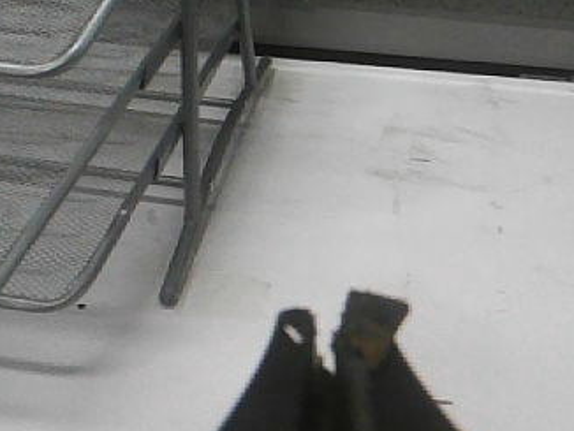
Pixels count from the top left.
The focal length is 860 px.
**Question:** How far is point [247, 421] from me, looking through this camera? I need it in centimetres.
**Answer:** 8.6 cm

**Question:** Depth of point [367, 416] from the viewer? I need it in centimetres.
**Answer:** 8.6 cm

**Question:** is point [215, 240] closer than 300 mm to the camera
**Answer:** No

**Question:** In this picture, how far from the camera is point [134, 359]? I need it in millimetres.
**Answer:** 460 mm

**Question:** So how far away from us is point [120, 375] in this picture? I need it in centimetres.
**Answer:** 45.2 cm

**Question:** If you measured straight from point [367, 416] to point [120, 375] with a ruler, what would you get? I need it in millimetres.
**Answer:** 381 mm

